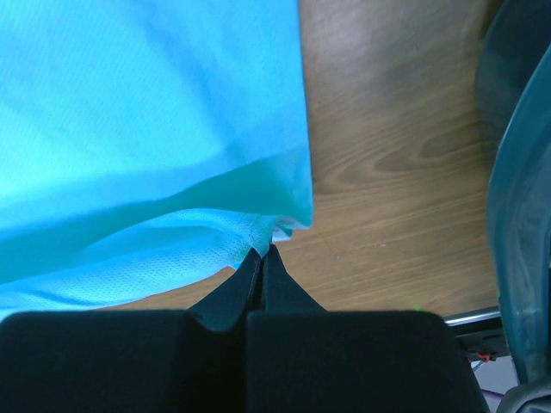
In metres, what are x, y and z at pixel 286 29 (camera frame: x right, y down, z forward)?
(0.003, -0.068, 0.128)

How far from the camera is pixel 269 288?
95 mm

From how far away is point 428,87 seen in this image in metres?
0.150

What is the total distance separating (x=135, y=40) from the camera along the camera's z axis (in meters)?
0.126

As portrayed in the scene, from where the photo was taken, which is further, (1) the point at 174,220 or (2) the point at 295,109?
(1) the point at 174,220

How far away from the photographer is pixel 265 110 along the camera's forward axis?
14.6 centimetres

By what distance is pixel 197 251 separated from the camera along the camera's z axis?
0.551ft

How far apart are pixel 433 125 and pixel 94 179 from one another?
0.551ft

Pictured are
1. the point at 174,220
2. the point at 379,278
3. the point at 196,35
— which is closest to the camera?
the point at 196,35

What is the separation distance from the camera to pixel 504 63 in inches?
4.97

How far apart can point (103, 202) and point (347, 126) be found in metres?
0.129

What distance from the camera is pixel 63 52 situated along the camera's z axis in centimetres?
12.9

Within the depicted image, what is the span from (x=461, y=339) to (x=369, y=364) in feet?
1.141

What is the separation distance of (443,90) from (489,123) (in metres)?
0.026

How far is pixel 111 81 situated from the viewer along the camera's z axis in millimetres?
135

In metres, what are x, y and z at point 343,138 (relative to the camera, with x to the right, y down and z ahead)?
(0.033, -0.035, 0.168)

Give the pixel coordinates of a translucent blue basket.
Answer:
(516,181)

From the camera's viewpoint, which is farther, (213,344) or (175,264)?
(175,264)
